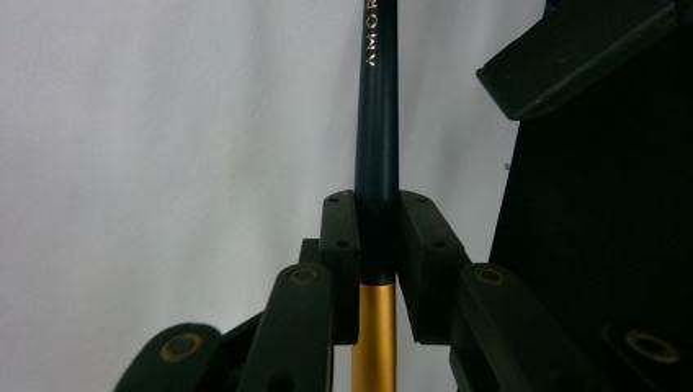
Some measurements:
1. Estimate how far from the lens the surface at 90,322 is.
13.8 centimeters.
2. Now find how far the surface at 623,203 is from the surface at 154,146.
23.9 centimeters.
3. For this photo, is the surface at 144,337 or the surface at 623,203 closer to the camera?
The surface at 144,337.
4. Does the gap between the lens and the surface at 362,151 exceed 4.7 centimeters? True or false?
True.
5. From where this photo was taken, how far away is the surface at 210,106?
14.7 centimeters.
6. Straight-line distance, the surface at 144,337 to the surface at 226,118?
9.6 centimeters.
